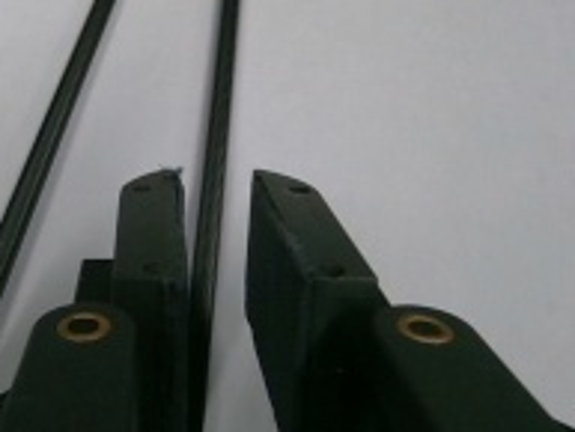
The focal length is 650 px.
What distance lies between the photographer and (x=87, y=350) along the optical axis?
6.4 cm

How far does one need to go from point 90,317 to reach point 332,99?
97 millimetres

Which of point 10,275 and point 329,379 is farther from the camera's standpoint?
point 10,275

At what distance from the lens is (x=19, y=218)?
0.124 metres

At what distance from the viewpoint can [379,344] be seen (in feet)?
0.226

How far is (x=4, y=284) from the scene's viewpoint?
119 millimetres

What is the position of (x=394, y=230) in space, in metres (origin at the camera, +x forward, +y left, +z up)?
(0.142, -0.021, -0.003)

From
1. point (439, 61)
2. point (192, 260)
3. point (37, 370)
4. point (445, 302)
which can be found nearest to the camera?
point (37, 370)

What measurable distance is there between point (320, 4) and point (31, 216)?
89 millimetres

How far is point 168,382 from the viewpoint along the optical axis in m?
0.074

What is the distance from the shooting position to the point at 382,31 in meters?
0.164

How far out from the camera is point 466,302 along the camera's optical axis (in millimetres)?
138

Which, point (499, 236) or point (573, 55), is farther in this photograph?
point (573, 55)

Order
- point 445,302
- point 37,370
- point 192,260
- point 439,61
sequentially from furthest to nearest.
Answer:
point 439,61, point 445,302, point 192,260, point 37,370

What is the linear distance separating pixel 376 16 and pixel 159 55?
0.182 ft

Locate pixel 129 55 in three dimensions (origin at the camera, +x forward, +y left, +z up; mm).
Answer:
(147, 37, 38)

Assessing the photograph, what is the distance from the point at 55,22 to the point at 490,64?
0.345ft

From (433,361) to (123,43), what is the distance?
0.112 m

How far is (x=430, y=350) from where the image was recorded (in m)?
0.068

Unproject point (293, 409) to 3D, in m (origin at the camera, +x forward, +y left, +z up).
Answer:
(0.076, 0.000, -0.022)

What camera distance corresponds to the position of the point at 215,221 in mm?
123

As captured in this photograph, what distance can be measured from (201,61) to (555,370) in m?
0.097

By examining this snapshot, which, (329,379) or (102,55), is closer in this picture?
(329,379)
